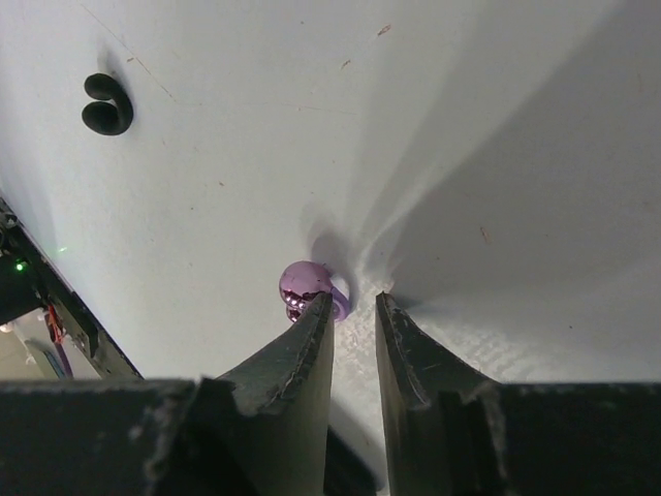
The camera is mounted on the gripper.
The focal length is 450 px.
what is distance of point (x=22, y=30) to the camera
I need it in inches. about 9.7 inches
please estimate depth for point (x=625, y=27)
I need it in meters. about 0.075 meters
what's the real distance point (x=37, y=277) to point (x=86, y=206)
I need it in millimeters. about 199 millimeters
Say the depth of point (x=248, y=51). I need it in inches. about 5.5 inches
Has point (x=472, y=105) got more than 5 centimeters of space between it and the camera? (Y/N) Y
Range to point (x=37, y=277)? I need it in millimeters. about 448 millimeters
